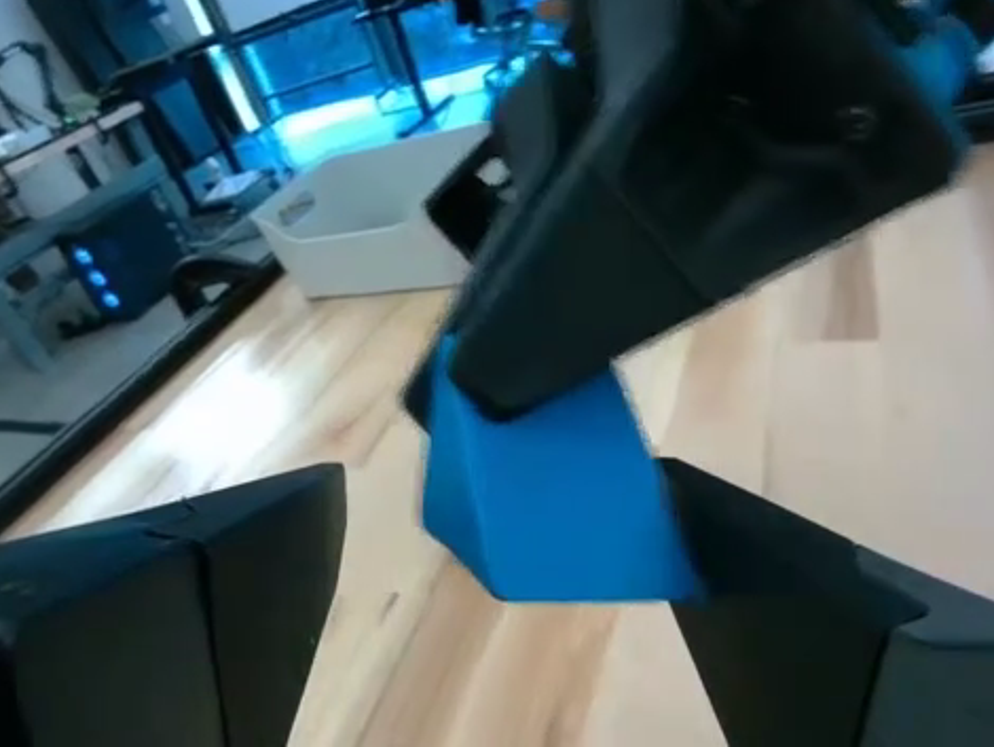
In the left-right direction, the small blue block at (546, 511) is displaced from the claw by 0.6 centimeters right.
